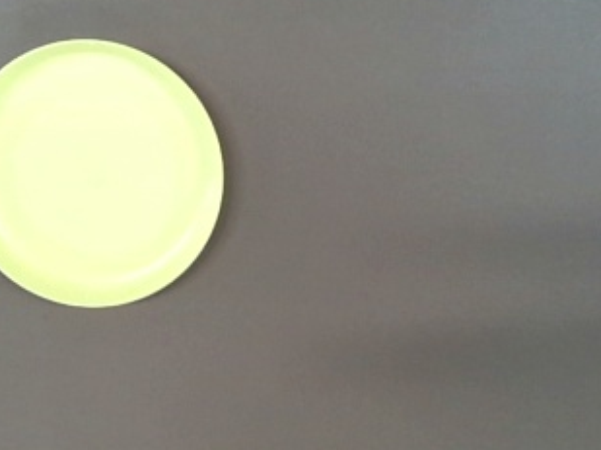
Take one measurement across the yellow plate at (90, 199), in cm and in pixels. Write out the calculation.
Physical span ≈ 18.5 cm
Opposite edges: (89, 39), (89, 306)
Span in the image = 306 - 39 = 267 px
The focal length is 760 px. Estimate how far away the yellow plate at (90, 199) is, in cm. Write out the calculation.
Depth = focal length · physical span / span in the image = 760 · 18.5 / 267 = 52.7 cm
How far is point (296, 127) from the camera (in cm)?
52.6
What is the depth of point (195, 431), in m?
0.575
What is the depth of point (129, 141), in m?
0.522
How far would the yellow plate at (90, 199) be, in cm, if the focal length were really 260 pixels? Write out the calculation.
Depth = focal length · physical span / span in the image = 260 · 18.5 / 267 = 18.0 cm
